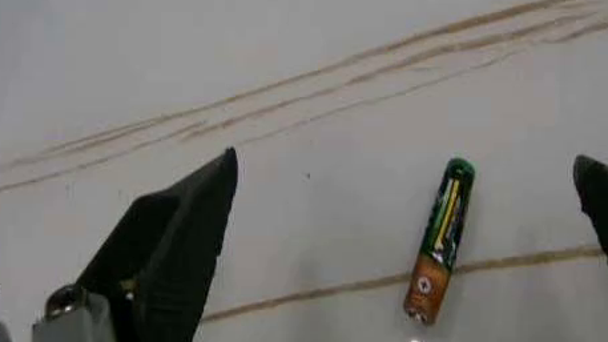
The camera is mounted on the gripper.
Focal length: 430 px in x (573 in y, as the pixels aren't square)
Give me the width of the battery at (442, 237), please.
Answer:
0.5in
